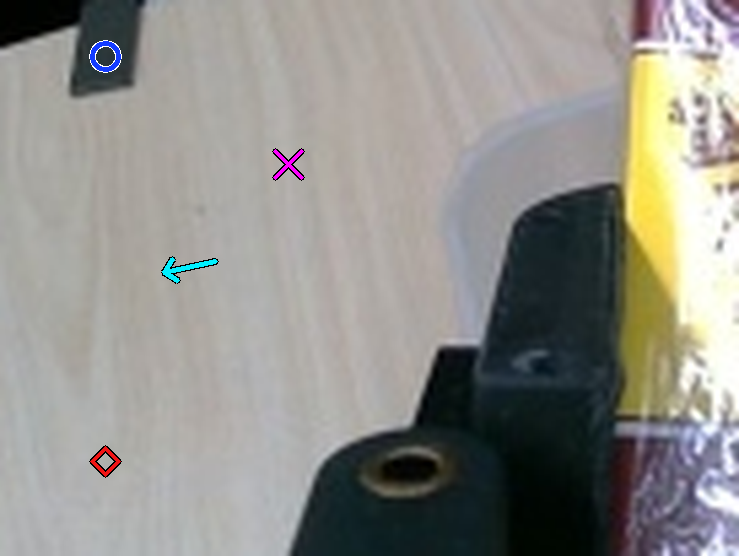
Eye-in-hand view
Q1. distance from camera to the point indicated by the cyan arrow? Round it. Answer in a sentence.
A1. It's roughly 38 centimeters from the lens.

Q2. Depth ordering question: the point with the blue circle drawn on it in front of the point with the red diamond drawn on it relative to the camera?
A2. no

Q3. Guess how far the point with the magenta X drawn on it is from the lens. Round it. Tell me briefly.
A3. 39 centimeters.

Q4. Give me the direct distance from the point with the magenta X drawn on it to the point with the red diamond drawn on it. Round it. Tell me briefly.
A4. 11 centimeters

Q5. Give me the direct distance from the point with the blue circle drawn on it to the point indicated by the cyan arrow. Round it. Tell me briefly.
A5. Close to 10 centimeters.

